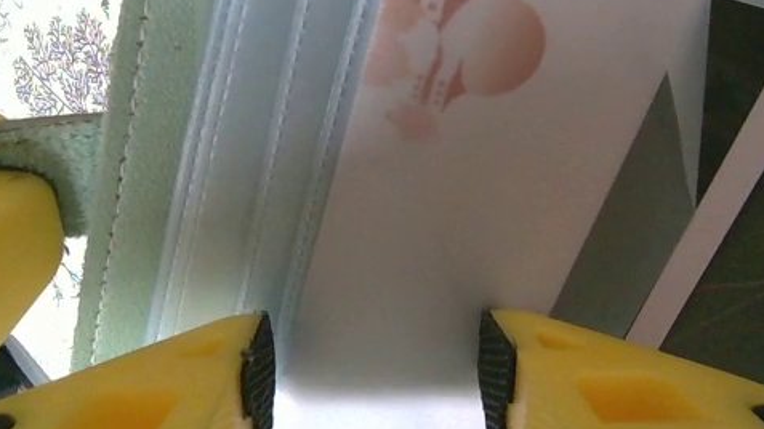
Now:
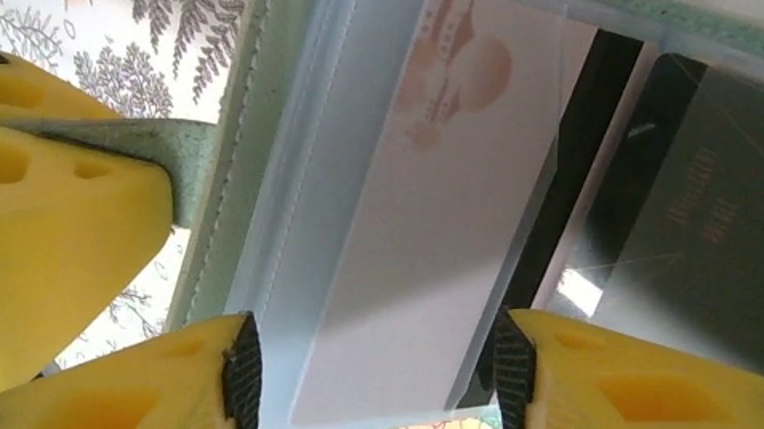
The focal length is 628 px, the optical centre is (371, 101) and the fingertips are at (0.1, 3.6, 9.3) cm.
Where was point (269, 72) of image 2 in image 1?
[170, 24]
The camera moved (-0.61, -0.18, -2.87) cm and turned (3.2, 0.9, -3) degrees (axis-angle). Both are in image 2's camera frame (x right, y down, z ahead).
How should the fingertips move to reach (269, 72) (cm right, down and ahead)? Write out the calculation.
In image 1: (170, 24)
Lens distortion: small
Corrected for the turn = (170, 24) rotated by (-3.2, -0.9, 3) degrees = (164, 48)
Parallax in x = 164 − 269 = -105 px
Pixels from centre = 164 − 371 = -207 px
Depth = (focal length × move right − pixels from centre × move ahead) ÷ parallax = (628 × (-0.61) − (-207) × (-2.87)) ÷ (-105) = (-383.08 − 594.09) ÷ (-105) = -977.17 ÷ (-105) = 9.3 cm
Right of the camera = (x − centre x) × depth ÷ focal length = (269 − 371) × 9.3 ÷ 628 = -1.5 cm
Down from the camera = (y − centre y) × depth ÷ focal length = (72 − 101) × 9.3 ÷ 628 = -0.4 cm
Offset = (right, down, depth) − fingertips = (-1.5, -0.4, 9.3) − (0.1, 3.6, 9.3) = (-1.6, -4.0, 0.0) cm
Between the fingers? no
